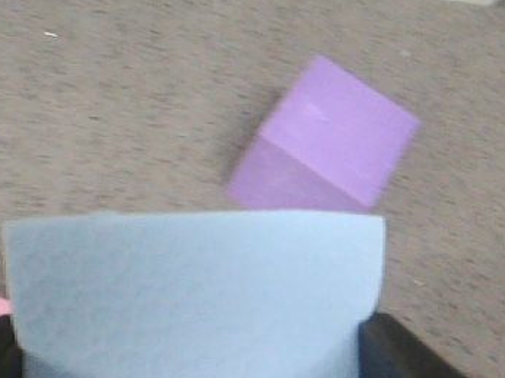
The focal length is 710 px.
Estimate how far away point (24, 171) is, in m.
0.342
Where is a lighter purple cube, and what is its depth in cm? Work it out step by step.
Position in the image: (327, 149)
Endpoints: (266, 120), (381, 189)
Size in the image = sqrt((381 - 266)^2 + (189 - 120)^2) = 134 px
Physical size ≈ 5.9 cm
Distance from the camera = focal length * physical size / size in the image = 710 * 5.9 / 134 = 31.3 cm
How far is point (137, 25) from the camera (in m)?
0.399
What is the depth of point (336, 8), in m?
0.444
